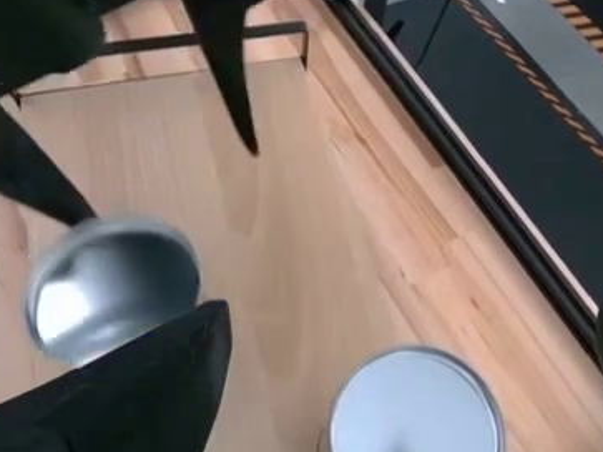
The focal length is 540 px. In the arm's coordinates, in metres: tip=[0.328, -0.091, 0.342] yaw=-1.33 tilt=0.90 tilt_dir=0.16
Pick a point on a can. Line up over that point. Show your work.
Can: at (411, 449)
Going straight down, the gripper lands at: (366, 425)
Offset right in the picture ≈ 0.017 m
Offset up in the picture ≈ -0.007 m
Picture right, in the arm's axes = (cos(yaw), sin(yaw)) = (cos(-1.33), sin(-1.33)) = (0.238, -0.971)
Picture up, in the arm's axes = (-sin(yaw), cos(yaw)) = (0.971, 0.238)
Move = offset right × picture right + offset up × picture up = 0.017 × (0.238, -0.971) + (-0.007) × (0.971, 0.238) = (-0.003, -0.018) m
Target = tip + move = (0.328, -0.091) + (-0.003, -0.018) = (0.325, -0.109) m
Length of the move = √((-0.003)² + (-0.018)²) = 0.018 m
Already lined up (within 0.02 m)? 0.018 < 0.02, so yes
